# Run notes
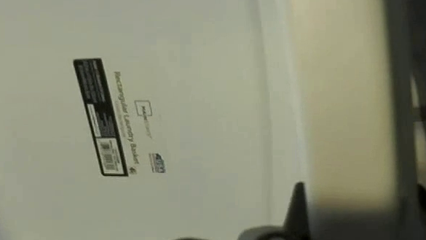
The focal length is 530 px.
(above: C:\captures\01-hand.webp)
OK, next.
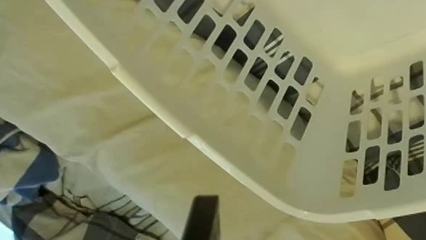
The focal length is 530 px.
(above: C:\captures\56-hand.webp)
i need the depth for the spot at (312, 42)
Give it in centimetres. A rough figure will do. about 83 cm
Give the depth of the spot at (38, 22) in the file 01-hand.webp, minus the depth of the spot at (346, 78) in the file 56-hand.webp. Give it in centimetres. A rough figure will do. -40 cm
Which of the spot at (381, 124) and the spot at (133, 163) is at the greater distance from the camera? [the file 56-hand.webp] the spot at (133, 163)
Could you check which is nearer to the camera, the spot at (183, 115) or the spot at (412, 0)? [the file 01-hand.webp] the spot at (412, 0)
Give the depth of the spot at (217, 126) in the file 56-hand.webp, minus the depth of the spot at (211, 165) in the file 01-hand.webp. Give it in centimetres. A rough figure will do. 28 cm
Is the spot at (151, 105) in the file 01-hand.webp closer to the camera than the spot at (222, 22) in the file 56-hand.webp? yes
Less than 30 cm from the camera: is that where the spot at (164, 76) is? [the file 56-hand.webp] no
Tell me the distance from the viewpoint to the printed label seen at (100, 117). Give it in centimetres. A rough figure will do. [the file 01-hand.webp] about 46 cm
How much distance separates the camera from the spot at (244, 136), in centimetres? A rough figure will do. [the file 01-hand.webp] about 40 cm
